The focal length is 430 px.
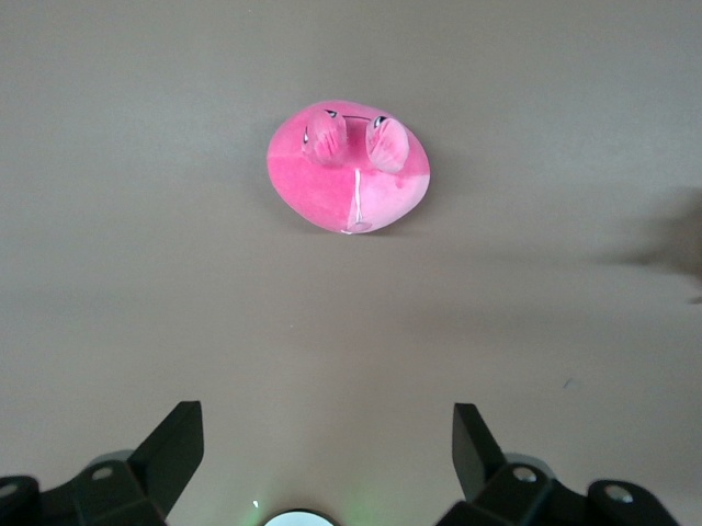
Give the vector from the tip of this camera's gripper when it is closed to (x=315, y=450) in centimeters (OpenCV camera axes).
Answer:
(-5.0, 22.0, 48.8)

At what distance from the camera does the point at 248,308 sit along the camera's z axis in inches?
24.14

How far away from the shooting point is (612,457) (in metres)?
0.64

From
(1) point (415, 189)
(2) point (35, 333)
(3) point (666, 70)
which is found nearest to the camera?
(1) point (415, 189)

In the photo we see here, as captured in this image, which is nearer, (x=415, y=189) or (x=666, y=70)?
(x=415, y=189)

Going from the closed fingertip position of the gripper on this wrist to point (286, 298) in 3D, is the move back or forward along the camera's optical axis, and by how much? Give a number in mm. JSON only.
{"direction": "forward", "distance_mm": 444}

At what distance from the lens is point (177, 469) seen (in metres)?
0.13

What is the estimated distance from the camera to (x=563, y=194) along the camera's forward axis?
1.866ft

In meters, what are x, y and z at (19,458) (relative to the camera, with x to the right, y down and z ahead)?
(-0.533, 0.304, 0.672)

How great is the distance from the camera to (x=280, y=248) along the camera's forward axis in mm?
595

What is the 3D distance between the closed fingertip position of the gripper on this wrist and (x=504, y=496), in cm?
8.2

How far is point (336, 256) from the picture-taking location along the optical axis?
0.59 meters

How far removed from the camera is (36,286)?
617mm

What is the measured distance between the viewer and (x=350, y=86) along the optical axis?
551 millimetres

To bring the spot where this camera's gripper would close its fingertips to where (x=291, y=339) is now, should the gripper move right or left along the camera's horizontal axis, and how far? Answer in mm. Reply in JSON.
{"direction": "left", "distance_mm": 82}

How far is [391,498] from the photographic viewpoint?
2.176 feet

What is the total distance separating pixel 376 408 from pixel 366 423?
0.097 feet

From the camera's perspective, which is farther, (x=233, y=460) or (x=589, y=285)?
(x=233, y=460)

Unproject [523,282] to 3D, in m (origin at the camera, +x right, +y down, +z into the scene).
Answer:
(0.237, 0.020, 0.593)

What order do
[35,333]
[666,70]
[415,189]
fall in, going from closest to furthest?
[415,189] < [666,70] < [35,333]

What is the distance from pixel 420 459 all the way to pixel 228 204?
0.47 meters

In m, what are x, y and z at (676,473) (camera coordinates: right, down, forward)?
(0.486, 0.312, 0.637)

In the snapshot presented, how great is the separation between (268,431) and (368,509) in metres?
0.20

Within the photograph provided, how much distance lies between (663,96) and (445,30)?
29.2 cm

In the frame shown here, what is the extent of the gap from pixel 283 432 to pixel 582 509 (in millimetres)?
606

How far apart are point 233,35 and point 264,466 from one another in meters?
0.62

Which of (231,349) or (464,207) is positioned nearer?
(464,207)
